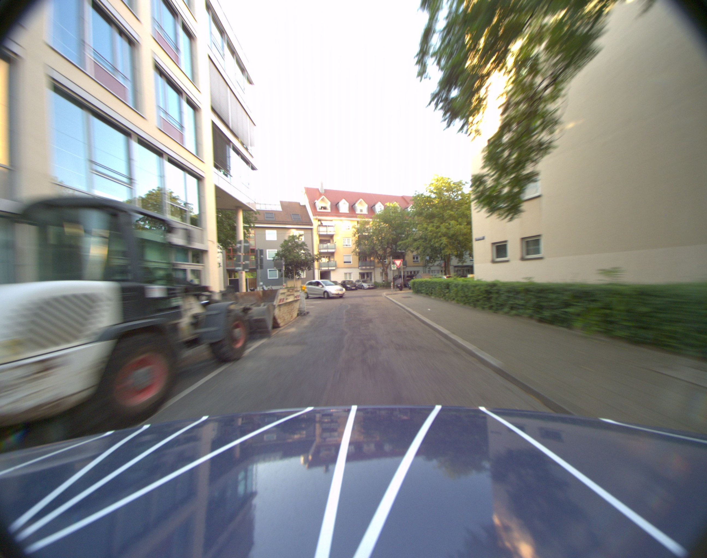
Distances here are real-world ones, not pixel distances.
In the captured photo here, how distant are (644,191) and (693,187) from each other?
3.22 feet

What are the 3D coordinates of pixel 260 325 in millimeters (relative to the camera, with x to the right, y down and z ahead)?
(-2434, 1121, 6422)

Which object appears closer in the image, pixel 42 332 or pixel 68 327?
pixel 42 332

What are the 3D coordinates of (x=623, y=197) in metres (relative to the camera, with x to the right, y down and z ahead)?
(9.21, -2.89, 8.50)

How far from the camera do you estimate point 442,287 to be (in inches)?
554

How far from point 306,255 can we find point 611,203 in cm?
2983

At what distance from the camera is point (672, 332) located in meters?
3.75

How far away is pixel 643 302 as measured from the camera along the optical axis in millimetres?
4191

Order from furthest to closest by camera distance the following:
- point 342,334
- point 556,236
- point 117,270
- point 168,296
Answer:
point 556,236 → point 342,334 → point 168,296 → point 117,270

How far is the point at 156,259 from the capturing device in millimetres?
3579

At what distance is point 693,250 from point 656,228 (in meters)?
1.04

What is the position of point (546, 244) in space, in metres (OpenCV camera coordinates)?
(8.34, -1.64, 10.83)

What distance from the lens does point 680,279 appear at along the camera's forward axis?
7.43 meters

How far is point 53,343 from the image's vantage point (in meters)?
2.20

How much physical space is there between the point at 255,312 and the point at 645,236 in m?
12.5

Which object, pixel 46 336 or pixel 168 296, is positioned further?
pixel 168 296

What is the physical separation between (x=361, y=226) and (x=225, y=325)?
3366 centimetres

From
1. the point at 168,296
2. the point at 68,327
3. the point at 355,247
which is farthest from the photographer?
the point at 355,247

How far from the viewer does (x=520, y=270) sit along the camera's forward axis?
39.3 ft

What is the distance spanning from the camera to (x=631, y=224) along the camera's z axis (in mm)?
8344

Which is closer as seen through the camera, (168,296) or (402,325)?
(168,296)

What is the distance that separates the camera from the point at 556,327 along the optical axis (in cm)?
605

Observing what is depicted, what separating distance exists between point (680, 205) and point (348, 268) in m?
36.0
